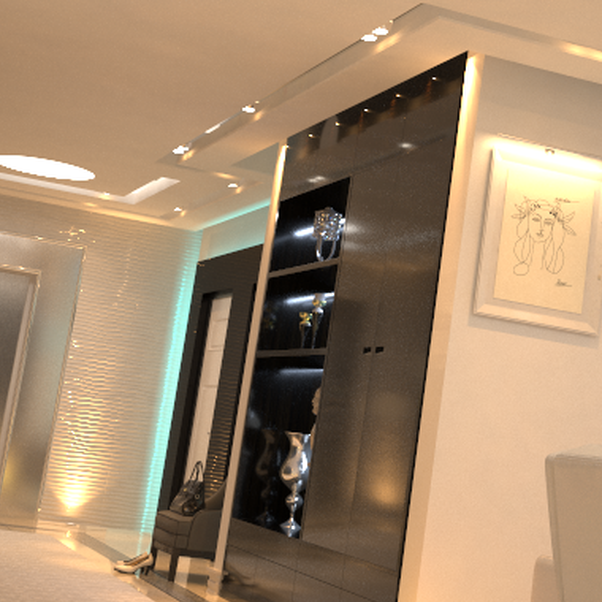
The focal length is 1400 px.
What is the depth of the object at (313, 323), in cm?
804.6
